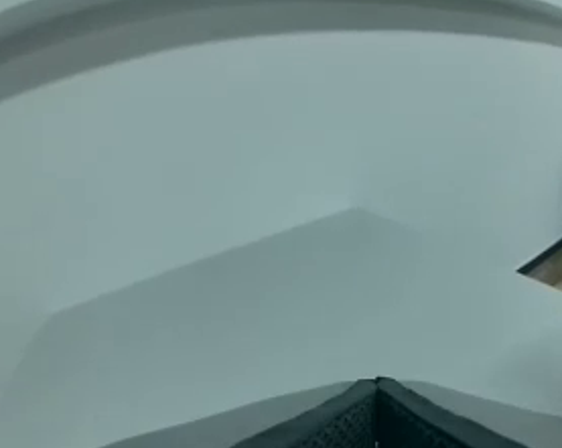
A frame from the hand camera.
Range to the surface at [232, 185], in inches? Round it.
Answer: 37 in
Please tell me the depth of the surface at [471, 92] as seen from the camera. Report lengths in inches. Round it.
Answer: 43 in
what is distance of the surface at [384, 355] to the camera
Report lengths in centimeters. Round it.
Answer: 40 cm
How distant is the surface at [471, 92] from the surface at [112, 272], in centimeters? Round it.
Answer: 150 cm
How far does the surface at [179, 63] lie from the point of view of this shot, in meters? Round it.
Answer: 0.82 m
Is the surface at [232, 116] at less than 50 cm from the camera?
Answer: No
